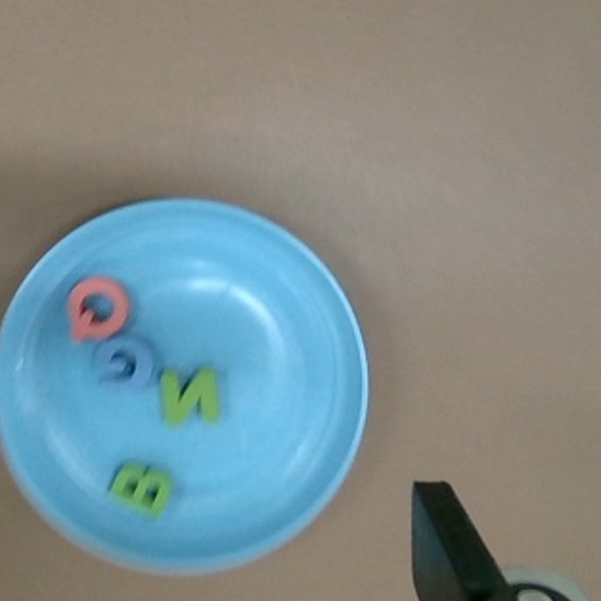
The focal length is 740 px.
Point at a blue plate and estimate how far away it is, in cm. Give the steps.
Position in the image: (234, 301)
Endpoints: (179, 200), (179, 571)
Apparent span = 571 - 200 = 371 px
Physical span ≈ 19.8 cm
Distance = focal length · physical span / apparent span = 740 · 19.8 / 371 = 39.5 cm
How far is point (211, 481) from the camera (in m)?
0.408
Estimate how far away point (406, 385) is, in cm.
41.5
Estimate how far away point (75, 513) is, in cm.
39.8
